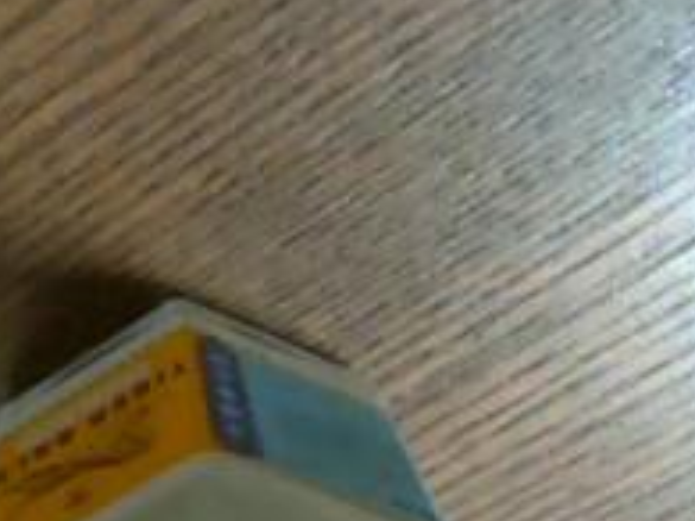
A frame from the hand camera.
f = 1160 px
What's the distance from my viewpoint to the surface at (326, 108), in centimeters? 11 cm
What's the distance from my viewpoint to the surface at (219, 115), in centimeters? 11 cm
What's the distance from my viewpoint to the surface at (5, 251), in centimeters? 11 cm
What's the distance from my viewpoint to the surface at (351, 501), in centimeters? 8 cm
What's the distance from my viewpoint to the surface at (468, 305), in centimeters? 12 cm
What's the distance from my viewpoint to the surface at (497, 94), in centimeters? 11 cm
